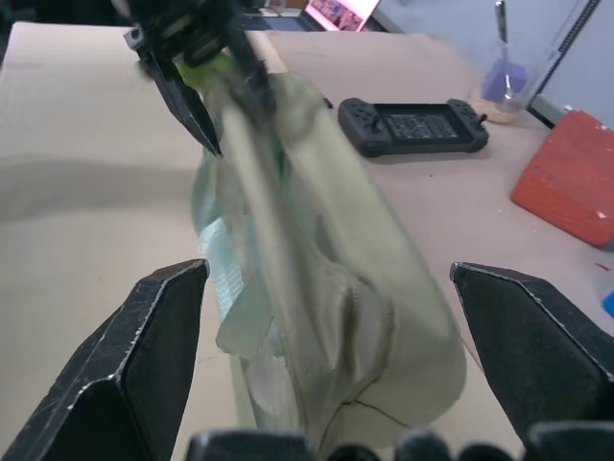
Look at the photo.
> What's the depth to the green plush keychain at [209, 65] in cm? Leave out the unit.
22.5
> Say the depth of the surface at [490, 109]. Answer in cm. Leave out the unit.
60.1
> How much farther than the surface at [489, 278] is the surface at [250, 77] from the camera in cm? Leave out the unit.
12.6
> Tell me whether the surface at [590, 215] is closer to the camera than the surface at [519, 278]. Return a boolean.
False
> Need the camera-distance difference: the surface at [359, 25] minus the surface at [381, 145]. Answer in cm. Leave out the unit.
55.1
